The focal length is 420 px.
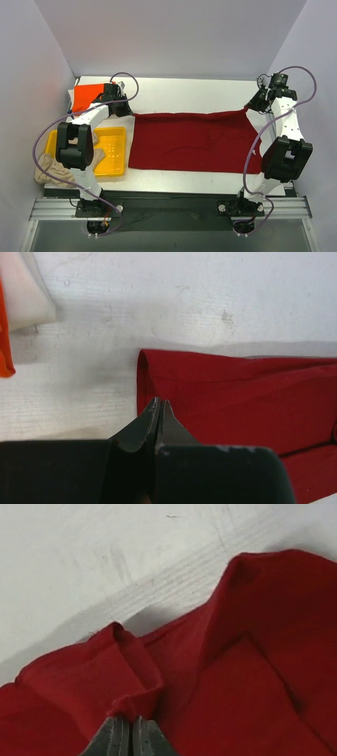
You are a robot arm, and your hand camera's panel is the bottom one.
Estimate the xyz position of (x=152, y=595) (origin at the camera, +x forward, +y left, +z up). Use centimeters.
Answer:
(32.0, 1.3, 2.6)

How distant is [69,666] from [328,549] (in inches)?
8.15

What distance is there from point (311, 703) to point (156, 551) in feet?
0.499

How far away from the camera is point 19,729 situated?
38.0 centimetres

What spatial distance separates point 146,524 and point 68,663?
126 millimetres

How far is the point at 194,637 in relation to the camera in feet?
0.982

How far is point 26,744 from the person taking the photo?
380 mm

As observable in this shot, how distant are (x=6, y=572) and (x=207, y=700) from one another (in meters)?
0.208

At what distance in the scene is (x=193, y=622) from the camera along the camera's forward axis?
0.303 metres

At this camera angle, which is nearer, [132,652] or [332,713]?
[332,713]

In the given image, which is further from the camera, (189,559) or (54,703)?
(54,703)

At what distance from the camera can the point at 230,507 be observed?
0.949ft

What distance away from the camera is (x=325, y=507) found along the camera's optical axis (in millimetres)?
270

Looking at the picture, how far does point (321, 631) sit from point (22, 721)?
10.60 inches

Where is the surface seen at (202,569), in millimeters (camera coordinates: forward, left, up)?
(303, -23, 43)

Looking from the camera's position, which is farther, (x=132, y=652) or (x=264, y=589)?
(x=132, y=652)

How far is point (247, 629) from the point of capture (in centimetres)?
28.6

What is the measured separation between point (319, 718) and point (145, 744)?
202 mm

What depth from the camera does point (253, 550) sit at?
0.949 feet

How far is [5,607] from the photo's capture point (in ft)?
1.215

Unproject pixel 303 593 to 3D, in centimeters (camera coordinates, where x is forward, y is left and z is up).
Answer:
(27.3, -8.5, 2.2)
